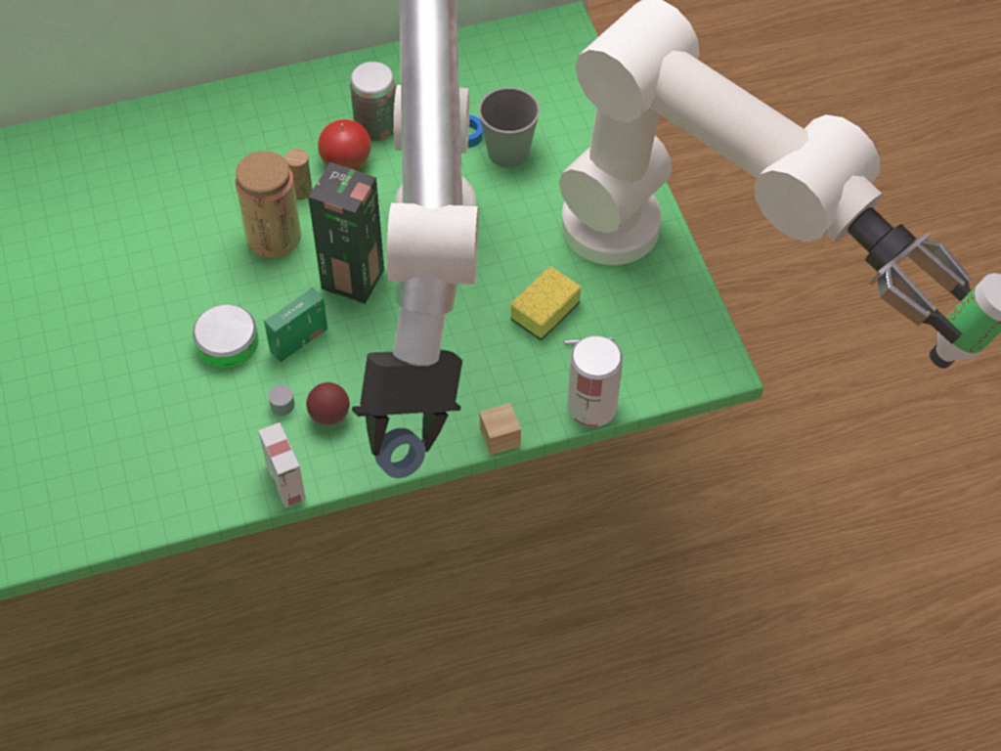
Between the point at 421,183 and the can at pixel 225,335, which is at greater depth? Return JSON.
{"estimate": "can at pixel 225,335"}
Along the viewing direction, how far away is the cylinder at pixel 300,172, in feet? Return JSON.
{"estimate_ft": 7.7}
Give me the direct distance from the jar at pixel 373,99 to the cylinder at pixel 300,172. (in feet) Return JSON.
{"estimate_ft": 0.5}
